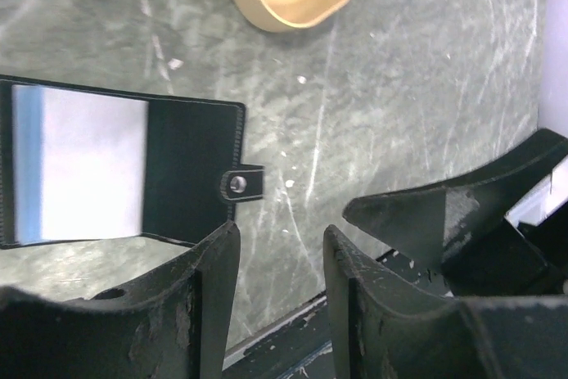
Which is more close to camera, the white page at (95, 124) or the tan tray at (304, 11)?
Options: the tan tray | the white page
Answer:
the white page
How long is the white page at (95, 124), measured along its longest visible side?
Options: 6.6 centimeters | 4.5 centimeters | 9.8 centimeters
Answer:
9.8 centimeters
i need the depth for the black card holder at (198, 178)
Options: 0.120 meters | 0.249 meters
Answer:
0.249 meters
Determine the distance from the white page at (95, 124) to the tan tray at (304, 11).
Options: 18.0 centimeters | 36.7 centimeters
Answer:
18.0 centimeters
